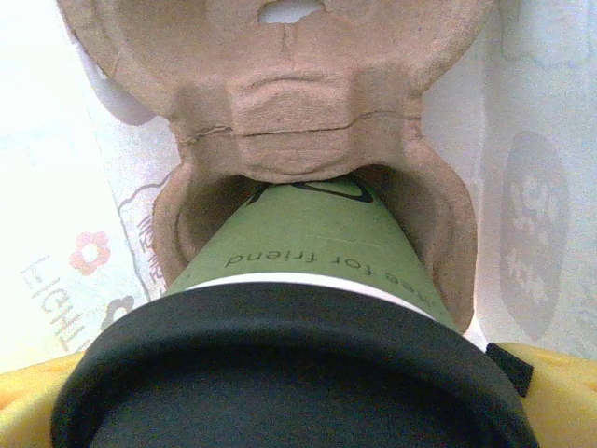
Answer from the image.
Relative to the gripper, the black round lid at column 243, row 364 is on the left.
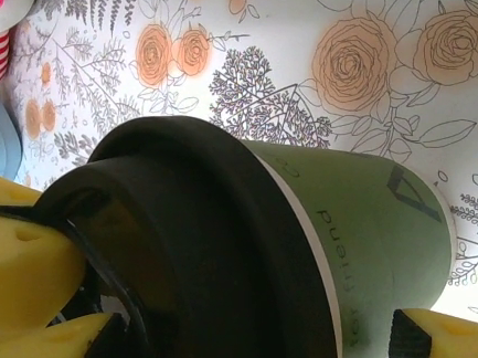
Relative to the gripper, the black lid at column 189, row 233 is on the left.
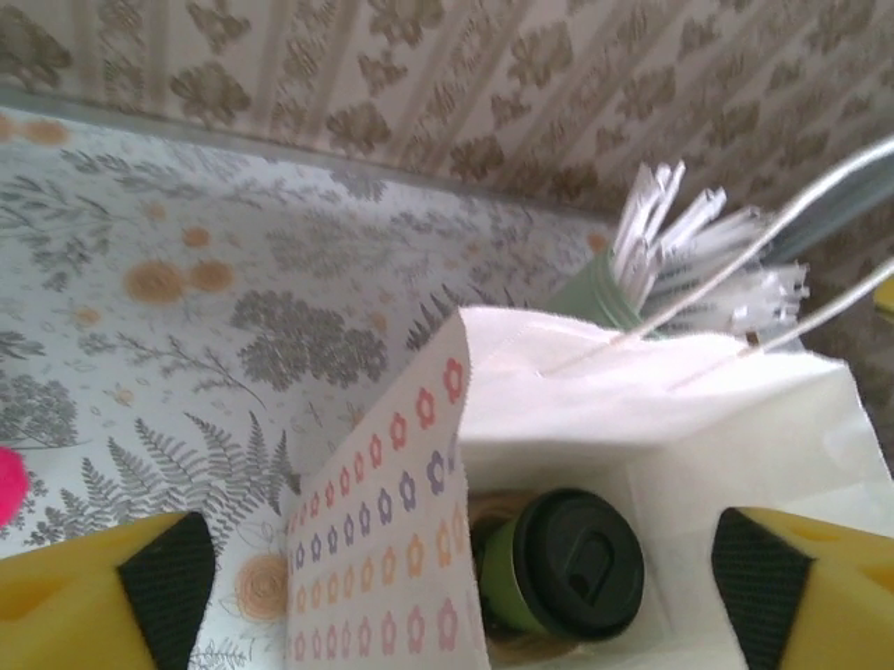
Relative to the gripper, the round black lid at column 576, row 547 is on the right.
